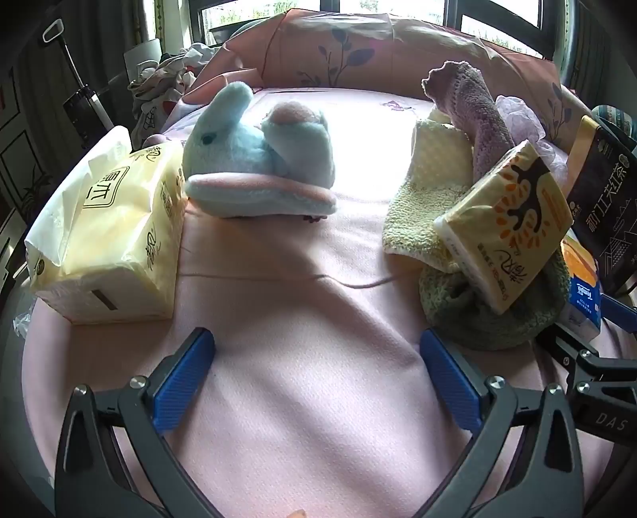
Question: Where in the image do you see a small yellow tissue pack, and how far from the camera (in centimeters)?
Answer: column 506, row 227, 8 cm

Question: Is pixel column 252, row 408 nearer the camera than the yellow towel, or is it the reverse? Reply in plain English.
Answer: The nearer one is pixel column 252, row 408.

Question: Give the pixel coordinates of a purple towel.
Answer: column 473, row 116

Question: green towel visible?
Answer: Yes.

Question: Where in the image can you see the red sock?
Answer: This photo doesn't show any red sock.

